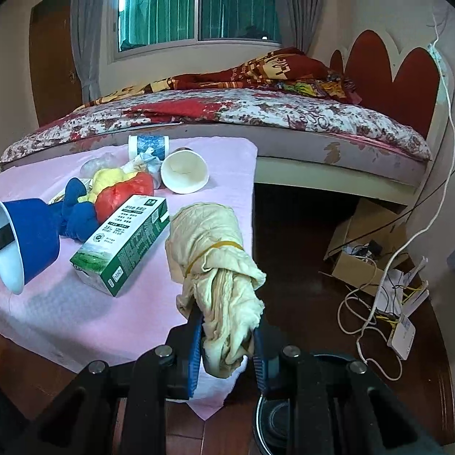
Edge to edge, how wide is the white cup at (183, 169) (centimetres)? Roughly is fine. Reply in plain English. The span of the white cup at (183, 169) from edge to edge is 7 centimetres.
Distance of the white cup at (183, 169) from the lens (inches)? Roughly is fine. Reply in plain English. In camera coordinates, the white cup at (183, 169) has a depth of 13 inches.
